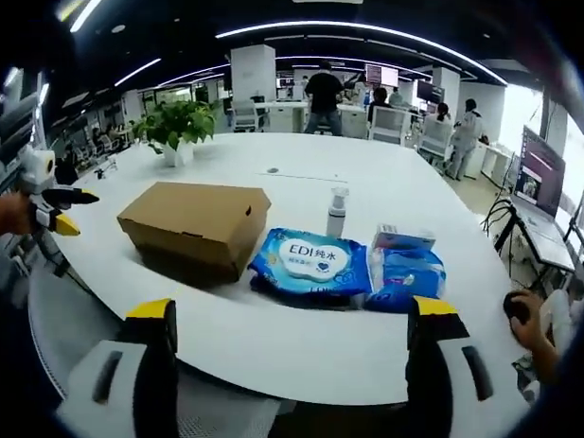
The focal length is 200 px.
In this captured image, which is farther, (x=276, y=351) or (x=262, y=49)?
(x=262, y=49)

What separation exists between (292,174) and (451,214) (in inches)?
20.65

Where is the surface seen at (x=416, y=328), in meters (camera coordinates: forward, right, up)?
(0.068, 0.057, -0.051)

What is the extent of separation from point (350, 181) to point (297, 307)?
449 millimetres

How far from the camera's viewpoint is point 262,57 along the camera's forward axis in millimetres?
4105

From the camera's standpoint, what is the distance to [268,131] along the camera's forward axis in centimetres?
325.9

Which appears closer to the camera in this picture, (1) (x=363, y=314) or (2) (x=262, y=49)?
(1) (x=363, y=314)

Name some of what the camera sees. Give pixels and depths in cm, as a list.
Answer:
- small white bottle (336, 212): 31.8 cm
- white table (298, 341): 23.1 cm
- potted plant (180, 129): 64.7 cm
- brown cardboard shoe box (195, 222): 29.1 cm
- little carton (402, 239): 30.8 cm

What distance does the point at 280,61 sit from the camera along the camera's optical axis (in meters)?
4.887

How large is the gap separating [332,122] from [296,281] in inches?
114.48

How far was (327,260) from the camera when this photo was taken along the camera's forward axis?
0.303m

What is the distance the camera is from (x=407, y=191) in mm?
560

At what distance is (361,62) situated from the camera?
180.73 inches

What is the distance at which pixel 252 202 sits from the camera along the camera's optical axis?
33.5 cm

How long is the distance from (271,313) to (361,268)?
0.494 ft

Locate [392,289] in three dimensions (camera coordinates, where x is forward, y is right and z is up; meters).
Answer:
(0.251, 0.146, -0.102)

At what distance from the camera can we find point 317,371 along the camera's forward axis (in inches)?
7.70

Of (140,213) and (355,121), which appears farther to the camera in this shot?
(355,121)
